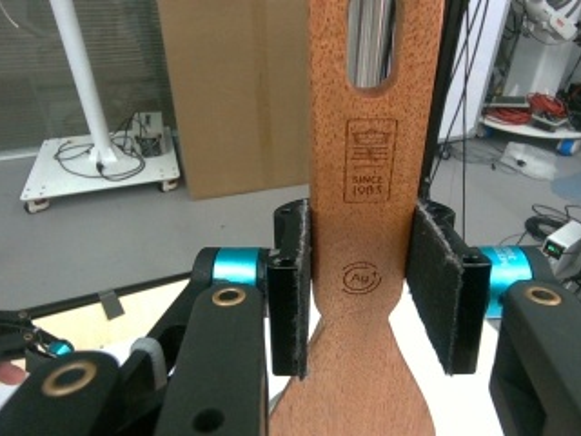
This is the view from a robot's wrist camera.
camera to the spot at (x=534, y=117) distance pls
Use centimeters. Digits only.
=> 239.1
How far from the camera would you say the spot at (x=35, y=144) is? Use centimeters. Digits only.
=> 228.1
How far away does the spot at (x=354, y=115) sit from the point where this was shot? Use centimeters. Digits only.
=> 8.2
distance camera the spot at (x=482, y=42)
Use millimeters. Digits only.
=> 2001
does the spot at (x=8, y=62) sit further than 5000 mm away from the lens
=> no
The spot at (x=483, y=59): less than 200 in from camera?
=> yes
